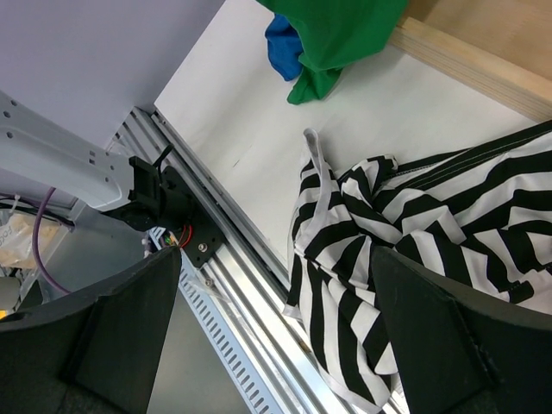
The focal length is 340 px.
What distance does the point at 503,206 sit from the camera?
0.334 metres

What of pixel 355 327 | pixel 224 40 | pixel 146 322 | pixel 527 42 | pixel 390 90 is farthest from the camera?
pixel 224 40

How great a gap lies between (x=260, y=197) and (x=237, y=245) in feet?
0.255

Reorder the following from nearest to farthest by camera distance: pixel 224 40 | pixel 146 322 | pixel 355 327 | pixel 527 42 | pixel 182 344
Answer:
pixel 146 322 → pixel 355 327 → pixel 527 42 → pixel 182 344 → pixel 224 40

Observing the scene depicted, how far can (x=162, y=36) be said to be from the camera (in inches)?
26.11

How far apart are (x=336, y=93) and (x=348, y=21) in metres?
0.128

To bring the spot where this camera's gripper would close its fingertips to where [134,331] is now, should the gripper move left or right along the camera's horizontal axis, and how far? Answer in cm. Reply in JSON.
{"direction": "left", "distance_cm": 4.2}

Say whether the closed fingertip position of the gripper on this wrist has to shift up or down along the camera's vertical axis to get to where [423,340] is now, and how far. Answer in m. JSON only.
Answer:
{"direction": "down", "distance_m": 0.019}

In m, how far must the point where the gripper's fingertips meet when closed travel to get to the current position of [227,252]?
0.368

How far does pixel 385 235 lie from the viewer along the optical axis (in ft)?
1.174

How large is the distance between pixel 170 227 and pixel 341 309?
1.031 ft

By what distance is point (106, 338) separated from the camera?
8.6cm

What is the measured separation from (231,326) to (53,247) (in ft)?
1.805

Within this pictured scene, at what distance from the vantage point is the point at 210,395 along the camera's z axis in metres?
0.468

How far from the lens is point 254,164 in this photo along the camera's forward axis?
51.6 centimetres

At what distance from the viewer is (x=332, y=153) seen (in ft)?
1.479

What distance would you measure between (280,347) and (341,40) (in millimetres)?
367

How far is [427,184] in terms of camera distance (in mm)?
378

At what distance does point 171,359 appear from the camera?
20.42 inches

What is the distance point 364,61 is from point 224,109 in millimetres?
243

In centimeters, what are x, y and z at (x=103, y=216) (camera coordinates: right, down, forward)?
(-36.8, 1.1, 70.0)

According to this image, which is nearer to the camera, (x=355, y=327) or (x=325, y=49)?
(x=355, y=327)

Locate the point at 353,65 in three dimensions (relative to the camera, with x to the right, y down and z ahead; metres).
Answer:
(0.101, -0.200, 0.463)

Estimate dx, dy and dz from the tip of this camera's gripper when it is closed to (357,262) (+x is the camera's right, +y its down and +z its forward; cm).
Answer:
(8.0, 3.3, 19.1)

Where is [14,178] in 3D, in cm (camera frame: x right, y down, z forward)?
(-53.6, -6.6, 67.5)

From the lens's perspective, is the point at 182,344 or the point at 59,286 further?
the point at 59,286

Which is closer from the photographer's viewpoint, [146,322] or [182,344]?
[146,322]
